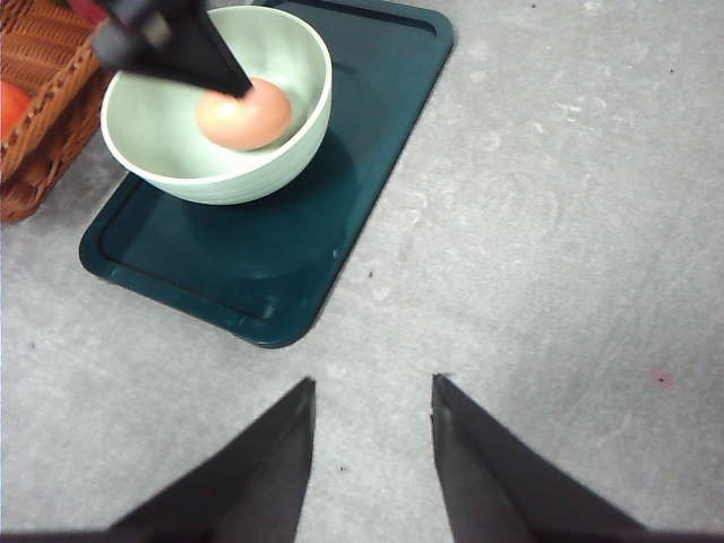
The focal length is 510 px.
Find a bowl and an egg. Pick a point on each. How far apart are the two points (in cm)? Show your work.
Bowl: at (152, 135), depth ≈ 31.8 cm
Egg: at (247, 123), depth ≈ 31.3 cm
Offset across the image ≈ 6.0 cm
Depth offset = 31.8 - 31.3 = 0.5 cm
Total distance = √(offset across the image² + depth offset²) = √(6.0² + 0.5²) = 6.0 cm
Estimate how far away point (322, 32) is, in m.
0.386
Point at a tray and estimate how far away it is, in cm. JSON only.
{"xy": [252, 268], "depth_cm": 30.5}
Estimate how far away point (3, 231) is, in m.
0.345
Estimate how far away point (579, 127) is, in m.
0.325
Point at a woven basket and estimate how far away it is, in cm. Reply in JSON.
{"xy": [49, 59], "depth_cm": 40.8}
